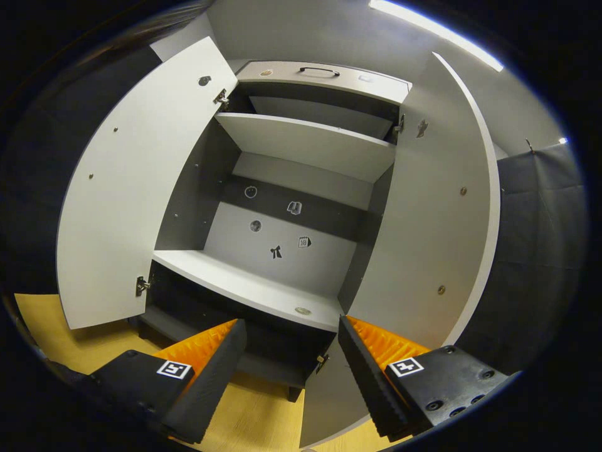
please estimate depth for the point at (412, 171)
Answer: Its depth is about 273 mm.
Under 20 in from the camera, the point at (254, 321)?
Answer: no
